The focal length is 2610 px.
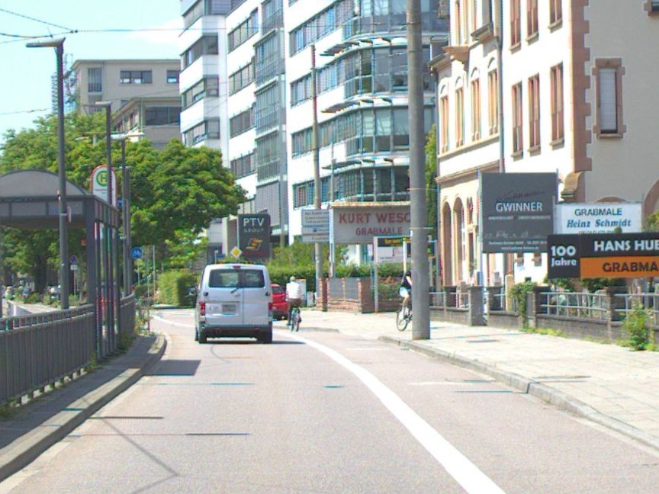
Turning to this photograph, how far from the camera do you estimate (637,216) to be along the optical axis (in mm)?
71925

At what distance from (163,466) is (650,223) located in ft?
135

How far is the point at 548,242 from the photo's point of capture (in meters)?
72.0

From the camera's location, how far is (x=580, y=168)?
74536 millimetres

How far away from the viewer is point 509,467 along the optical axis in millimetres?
21476

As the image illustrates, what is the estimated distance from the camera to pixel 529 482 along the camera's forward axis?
19636 mm

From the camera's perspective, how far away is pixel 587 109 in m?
73.0

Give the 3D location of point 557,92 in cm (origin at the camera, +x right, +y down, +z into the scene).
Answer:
(682, -457, 7808)

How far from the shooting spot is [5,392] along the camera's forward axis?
24.3 m

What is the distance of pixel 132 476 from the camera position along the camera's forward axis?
20201 mm

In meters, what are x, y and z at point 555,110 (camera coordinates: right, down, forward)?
(6.79, -4.09, 78.63)

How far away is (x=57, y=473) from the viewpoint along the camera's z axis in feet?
66.7

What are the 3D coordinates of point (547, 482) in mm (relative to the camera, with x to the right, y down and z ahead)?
(1638, 1764, 19621)

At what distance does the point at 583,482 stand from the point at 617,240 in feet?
139
